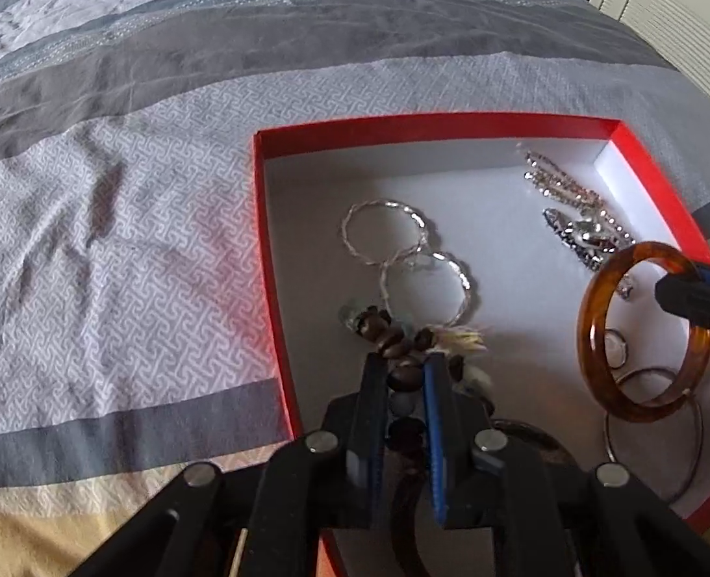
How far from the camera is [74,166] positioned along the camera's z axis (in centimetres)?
18.4

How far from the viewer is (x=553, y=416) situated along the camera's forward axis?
5.55 inches

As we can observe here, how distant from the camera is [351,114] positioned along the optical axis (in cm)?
20.9

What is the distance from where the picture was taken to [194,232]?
169 mm

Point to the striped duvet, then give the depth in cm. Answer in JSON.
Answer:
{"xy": [86, 212], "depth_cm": 17.2}

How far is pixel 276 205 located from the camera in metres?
0.17

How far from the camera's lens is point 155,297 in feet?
0.50

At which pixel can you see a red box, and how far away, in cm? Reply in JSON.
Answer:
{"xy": [659, 173], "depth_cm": 16.3}

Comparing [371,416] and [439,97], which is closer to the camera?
[371,416]

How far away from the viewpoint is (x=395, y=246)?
0.17m

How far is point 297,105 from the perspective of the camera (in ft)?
0.69

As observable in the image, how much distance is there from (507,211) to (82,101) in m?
0.29

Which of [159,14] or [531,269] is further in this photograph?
[159,14]

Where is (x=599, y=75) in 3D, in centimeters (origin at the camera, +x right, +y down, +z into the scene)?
(21.5, -19.1, 27.1)

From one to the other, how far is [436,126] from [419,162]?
0.02 meters

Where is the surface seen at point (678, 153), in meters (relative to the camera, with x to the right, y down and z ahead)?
(0.255, -0.105, 0.226)

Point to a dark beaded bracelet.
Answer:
(392, 335)

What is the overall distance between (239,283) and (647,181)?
21.7cm

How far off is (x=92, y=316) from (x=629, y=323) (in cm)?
25.0

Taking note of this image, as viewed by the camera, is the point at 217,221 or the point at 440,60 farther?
the point at 440,60
